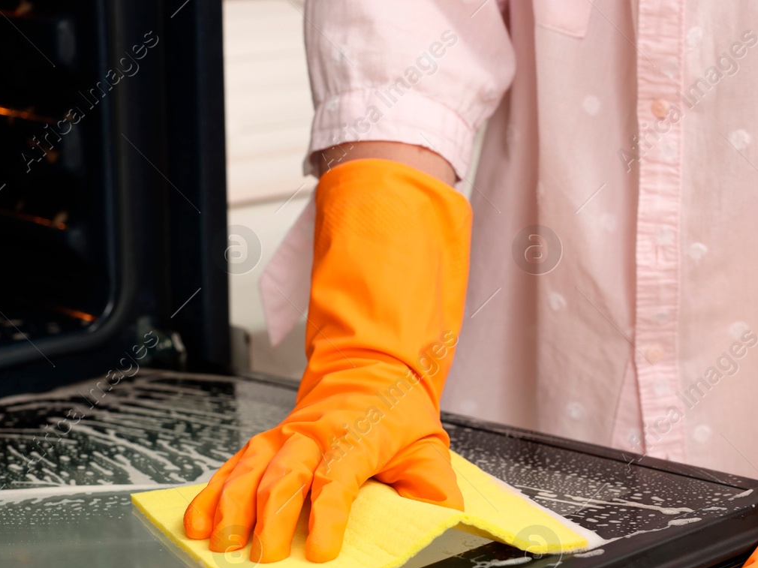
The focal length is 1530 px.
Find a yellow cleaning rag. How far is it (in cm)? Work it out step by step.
Position in the image: (369, 533)
Edges: (171, 540), (582, 536)
Size in pixels = sqrt((582 - 171)^2 + (540 - 536)^2) = 411 px
True size: about 21.8 cm
Depth = focal length * true size / size in pixels = 1530 * 21.8 / 411 = 81.2 cm
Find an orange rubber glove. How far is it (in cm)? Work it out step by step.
Position in the image: (356, 368)
Edges: (281, 558), (428, 176)
Size in pixels = sqrt((428 - 281)^2 + (558 - 176)^2) = 409 px
True size: about 26.0 cm
Depth = focal length * true size / size in pixels = 1530 * 26.0 / 409 = 97.3 cm
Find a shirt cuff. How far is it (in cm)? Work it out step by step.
Position in the image: (391, 125)
Edges: (313, 118), (474, 132)
Size in pixels = sqrt((474 - 313)^2 + (132 - 118)^2) = 162 px
True size: about 10.9 cm
Depth = focal length * true size / size in pixels = 1530 * 10.9 / 162 = 102.9 cm
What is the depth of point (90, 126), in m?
1.081
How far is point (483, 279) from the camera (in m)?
1.195
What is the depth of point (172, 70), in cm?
109.0
